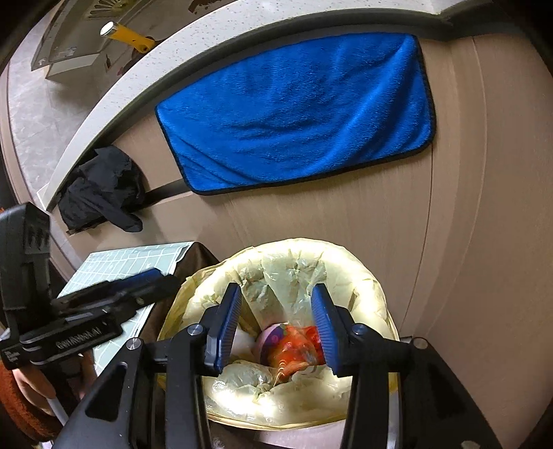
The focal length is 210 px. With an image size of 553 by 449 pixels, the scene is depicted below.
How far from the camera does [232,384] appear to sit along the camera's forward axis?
14.9 centimetres

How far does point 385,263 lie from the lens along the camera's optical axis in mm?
329

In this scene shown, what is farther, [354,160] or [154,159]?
[154,159]

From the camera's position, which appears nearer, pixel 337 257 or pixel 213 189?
pixel 337 257

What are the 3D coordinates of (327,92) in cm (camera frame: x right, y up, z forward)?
(5.8, 15.7, 19.2)

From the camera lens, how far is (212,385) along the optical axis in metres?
0.15

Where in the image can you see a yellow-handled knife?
(128, 34)

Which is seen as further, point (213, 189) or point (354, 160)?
point (213, 189)

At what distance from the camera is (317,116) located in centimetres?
21.3

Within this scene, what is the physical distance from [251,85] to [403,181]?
228 millimetres

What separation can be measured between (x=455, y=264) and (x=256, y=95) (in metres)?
0.38

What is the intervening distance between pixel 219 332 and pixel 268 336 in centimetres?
27.0

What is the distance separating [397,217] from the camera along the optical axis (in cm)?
27.3

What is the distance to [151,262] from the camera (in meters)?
0.38

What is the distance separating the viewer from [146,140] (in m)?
0.28

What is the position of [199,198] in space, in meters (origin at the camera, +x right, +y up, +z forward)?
(-0.125, 0.059, 0.333)

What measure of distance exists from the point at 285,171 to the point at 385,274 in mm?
255

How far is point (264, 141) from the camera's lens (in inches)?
9.66
